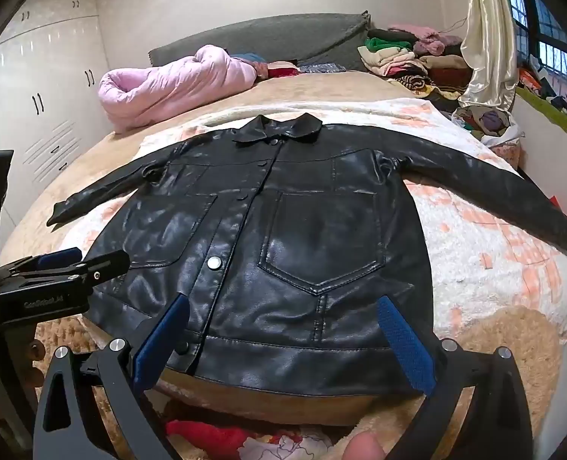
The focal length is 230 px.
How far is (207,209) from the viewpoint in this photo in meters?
0.302

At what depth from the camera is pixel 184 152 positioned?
1.474 ft

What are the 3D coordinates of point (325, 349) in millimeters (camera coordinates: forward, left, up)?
(164, -33, -95)

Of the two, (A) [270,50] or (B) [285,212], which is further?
(A) [270,50]

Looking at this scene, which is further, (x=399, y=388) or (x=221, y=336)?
(x=221, y=336)

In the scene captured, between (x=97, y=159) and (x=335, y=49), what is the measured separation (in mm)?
1951

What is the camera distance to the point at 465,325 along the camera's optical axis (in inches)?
6.23

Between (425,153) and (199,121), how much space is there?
2.074 ft

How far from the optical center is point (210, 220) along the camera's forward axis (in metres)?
0.284

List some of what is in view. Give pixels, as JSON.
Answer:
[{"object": "cream curtain", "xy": [489, 49]}]

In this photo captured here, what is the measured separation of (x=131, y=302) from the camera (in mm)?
206

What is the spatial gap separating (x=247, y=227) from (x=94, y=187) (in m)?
0.475

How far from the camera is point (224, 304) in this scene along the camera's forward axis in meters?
0.204

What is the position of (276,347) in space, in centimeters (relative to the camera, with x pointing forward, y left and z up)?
(17.1, 0.6, -9.6)

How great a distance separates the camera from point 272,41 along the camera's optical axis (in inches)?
60.15

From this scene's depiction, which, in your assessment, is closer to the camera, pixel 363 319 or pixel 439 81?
pixel 363 319

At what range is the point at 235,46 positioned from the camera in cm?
155.7

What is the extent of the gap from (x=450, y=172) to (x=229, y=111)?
630mm
